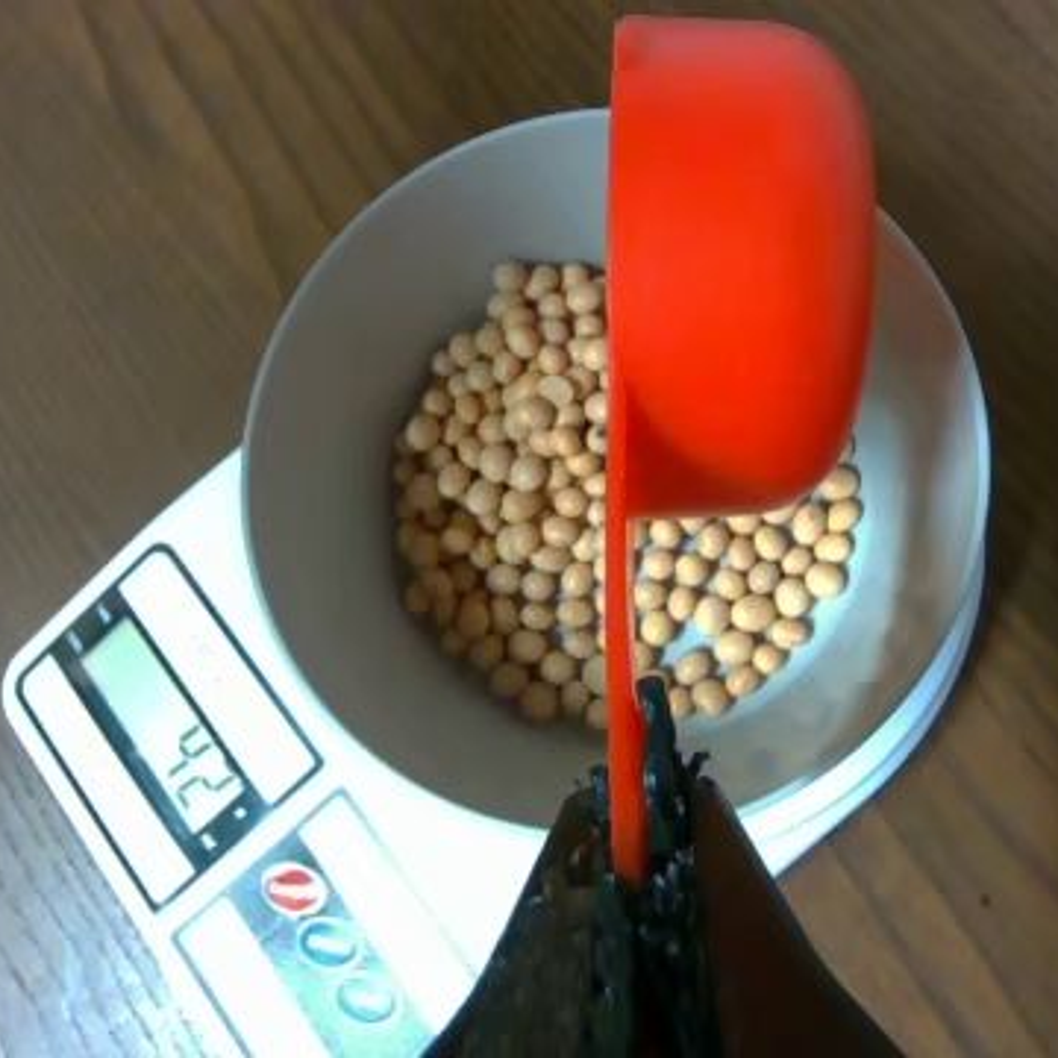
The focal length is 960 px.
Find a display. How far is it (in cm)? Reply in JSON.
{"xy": [166, 730], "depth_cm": 22.2}
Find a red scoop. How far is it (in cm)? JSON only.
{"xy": [739, 192], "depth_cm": 9.9}
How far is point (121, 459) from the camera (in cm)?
25.5
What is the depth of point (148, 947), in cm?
23.2
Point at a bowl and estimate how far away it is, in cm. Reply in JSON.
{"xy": [504, 201], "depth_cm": 17.3}
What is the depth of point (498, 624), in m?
0.187
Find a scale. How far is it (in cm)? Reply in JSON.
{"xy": [283, 856], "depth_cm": 21.3}
